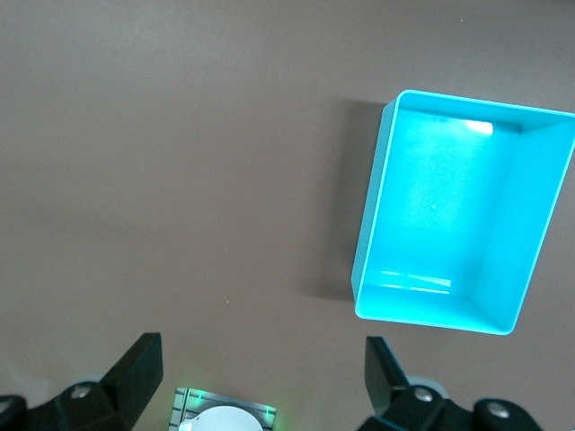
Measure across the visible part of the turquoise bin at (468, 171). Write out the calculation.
True size ≈ 31.6 cm
Edges: (440, 326), (483, 100)
Size in pixels = √((483 - 440)² + (326 - 100)²) = 230 px
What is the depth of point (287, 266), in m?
0.59
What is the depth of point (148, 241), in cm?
58.5
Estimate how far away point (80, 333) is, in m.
0.63
